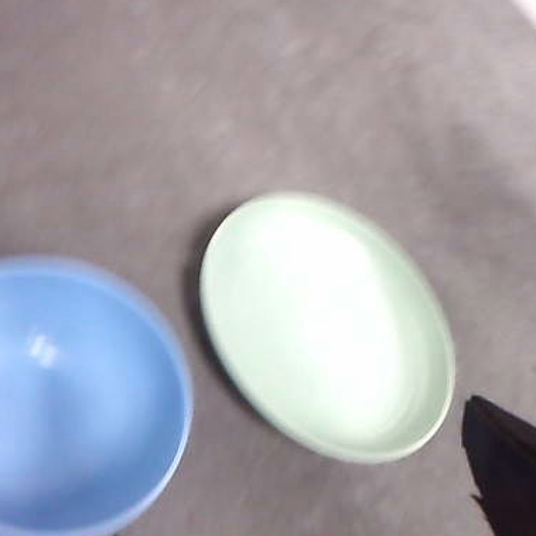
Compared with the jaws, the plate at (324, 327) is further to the right in the image.
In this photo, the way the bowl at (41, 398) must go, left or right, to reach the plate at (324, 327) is right.
